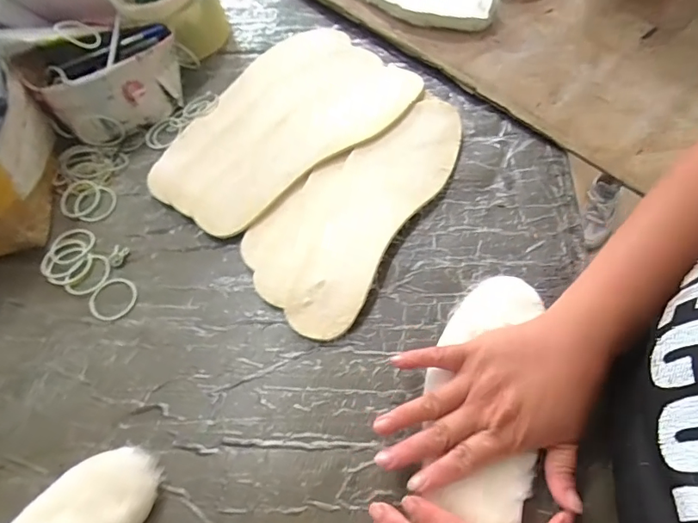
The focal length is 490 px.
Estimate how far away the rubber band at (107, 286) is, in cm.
45.0
